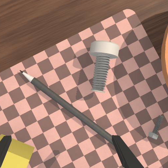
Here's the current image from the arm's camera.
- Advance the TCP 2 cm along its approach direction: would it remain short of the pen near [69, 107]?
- yes
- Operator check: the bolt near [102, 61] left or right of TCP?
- Looks like right.
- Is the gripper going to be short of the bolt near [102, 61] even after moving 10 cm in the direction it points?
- no
